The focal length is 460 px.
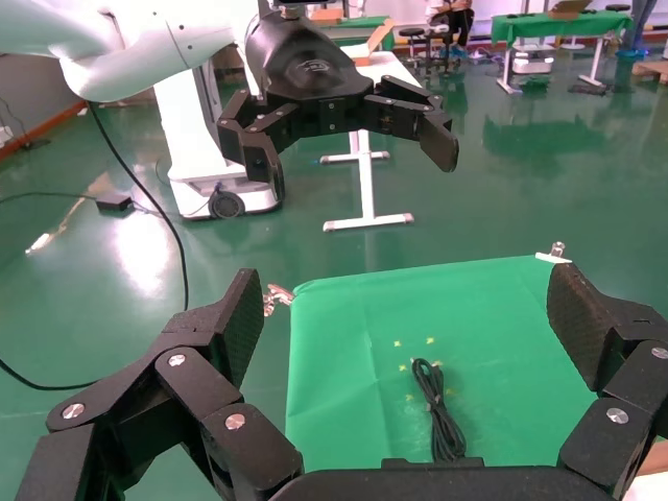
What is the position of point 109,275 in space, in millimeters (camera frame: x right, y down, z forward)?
(-689, 76, 1467)

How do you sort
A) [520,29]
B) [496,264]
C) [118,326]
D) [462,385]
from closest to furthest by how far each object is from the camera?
1. [462,385]
2. [496,264]
3. [118,326]
4. [520,29]

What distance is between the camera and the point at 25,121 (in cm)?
296.6

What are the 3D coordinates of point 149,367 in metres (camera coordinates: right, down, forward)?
(-0.040, 0.026, 0.104)

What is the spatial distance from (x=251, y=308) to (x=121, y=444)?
0.167ft

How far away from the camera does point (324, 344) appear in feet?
2.740

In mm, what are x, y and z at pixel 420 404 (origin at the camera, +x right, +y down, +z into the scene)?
(135, 241, 699)

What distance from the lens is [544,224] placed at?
127.9 cm

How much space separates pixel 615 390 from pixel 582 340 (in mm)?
40

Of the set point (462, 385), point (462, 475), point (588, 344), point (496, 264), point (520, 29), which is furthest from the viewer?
point (520, 29)

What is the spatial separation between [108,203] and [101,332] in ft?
2.839

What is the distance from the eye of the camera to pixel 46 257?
1.606m

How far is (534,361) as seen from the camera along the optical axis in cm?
74.0

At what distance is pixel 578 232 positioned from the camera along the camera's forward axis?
1.214m

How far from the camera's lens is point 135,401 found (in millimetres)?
97

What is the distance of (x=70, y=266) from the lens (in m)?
1.544

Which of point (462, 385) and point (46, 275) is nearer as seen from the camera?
point (462, 385)

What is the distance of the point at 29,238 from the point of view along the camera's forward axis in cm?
173.8

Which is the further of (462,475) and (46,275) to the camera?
(46,275)

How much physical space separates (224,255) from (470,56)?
281.2 cm

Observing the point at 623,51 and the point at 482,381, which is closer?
the point at 482,381

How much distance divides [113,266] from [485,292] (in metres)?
1.179
